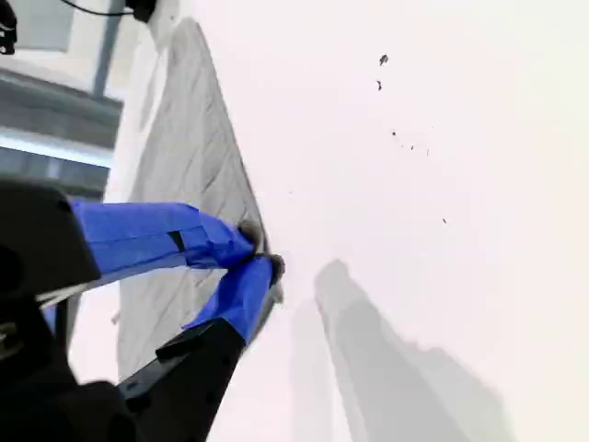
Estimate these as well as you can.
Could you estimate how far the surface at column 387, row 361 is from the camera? Roughly 5.1 in.
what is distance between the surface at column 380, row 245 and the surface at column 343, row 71 Roughly 2.9 in.
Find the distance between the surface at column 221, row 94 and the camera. Roughly 11.1 in.
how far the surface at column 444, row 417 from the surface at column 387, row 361 Roughly 0.9 in.
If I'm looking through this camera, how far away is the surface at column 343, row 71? Roughly 6.6 in.
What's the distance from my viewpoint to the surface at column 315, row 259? Roughly 6.6 in.
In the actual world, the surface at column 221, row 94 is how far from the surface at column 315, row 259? Roughly 6.5 in.
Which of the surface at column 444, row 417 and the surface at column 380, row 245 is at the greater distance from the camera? The surface at column 380, row 245.
